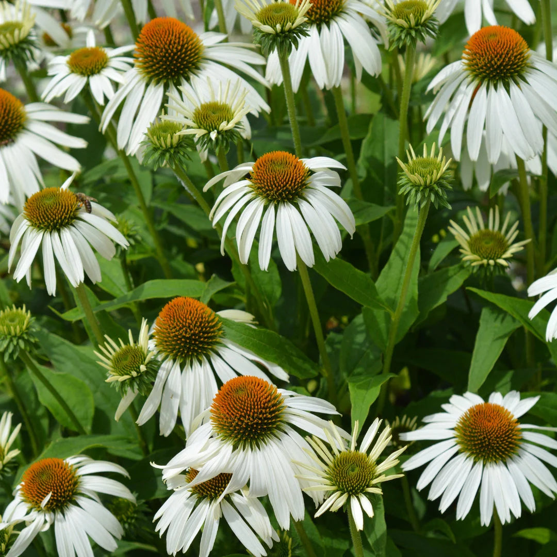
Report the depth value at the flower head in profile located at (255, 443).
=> Roughly 482 mm from the viewpoint.
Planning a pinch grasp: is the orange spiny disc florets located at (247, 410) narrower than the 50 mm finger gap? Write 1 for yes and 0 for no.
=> 1
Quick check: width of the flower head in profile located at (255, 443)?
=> It measures about 84 mm.
